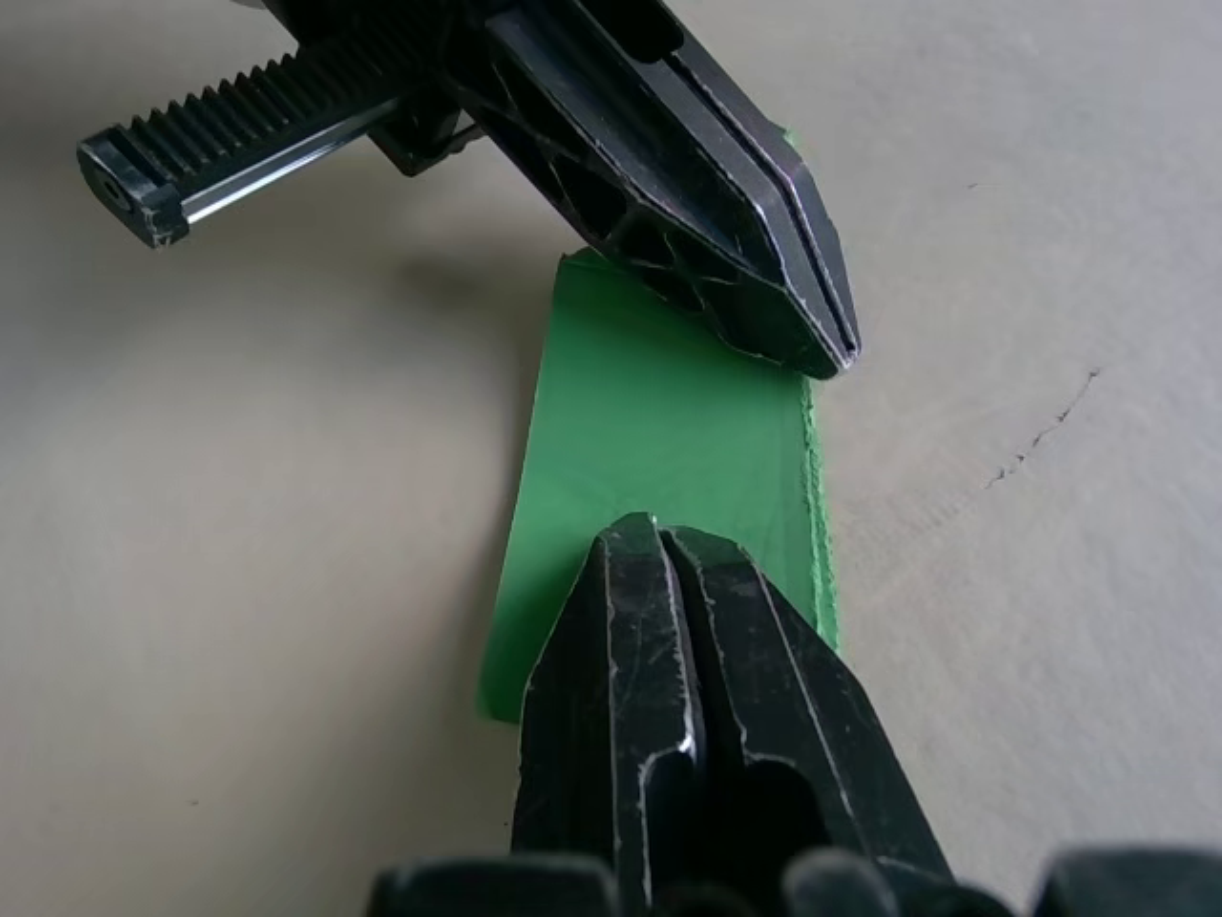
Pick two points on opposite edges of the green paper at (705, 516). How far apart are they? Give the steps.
Real span ≈ 4.6 cm
Edge pixels: (522, 481), (827, 540)
Apparent span = √((827 - 522)² + (540 - 481)²) = 311 px
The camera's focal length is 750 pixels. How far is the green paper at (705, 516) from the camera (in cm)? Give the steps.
Depth = focal length × real span / apparent span = 750 × 4.6 / 311 = 11.1 cm
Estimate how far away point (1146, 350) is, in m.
0.13
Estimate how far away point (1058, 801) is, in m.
0.09
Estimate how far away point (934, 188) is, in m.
0.15
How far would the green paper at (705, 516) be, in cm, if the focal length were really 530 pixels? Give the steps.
Depth = focal length × real span / apparent span = 530 × 4.6 / 311 = 7.8 cm
